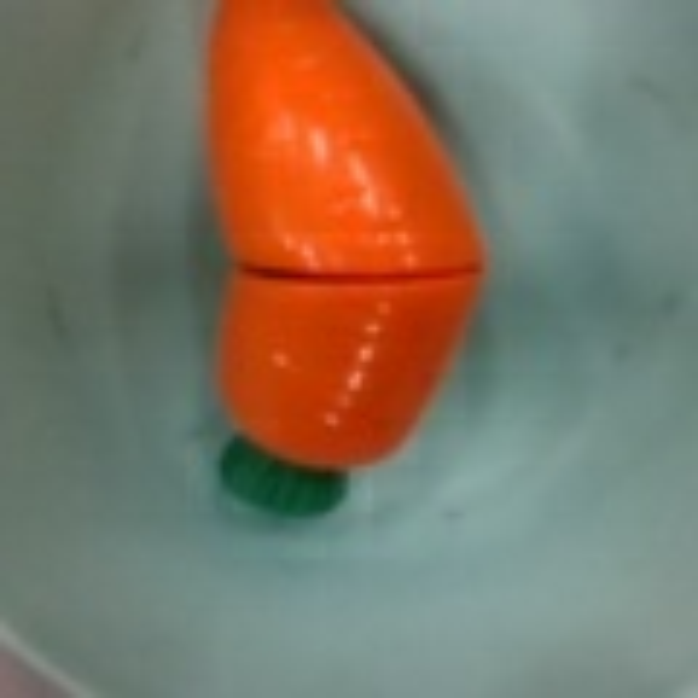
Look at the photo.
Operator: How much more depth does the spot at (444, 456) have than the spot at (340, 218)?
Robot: 1.7 in.
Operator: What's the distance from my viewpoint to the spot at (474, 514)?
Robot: 6.1 in.
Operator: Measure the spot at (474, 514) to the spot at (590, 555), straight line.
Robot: 0.8 in.
